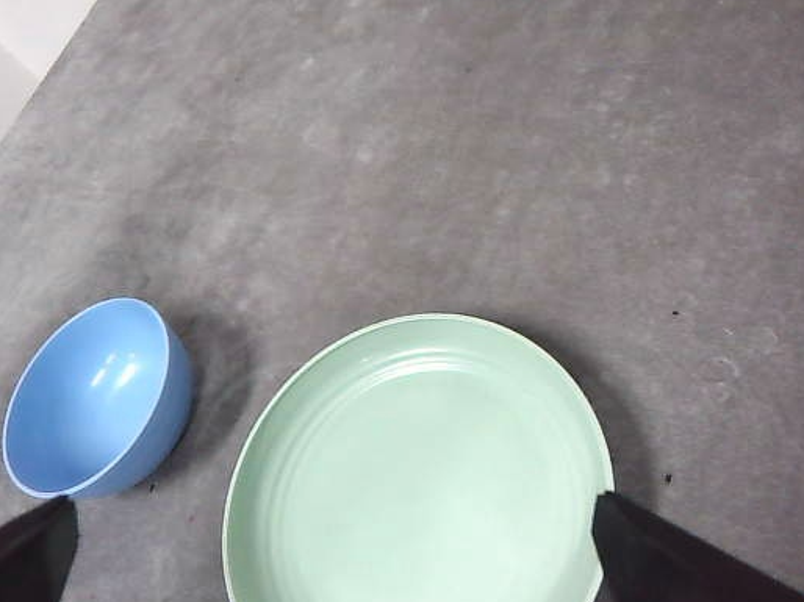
> Am I right that the bowl located at <96, 401> is wider than 73 mm?
yes
> closest to cam between the plate located at <416, 513> and the bowl located at <96, 401>?
It's the plate.
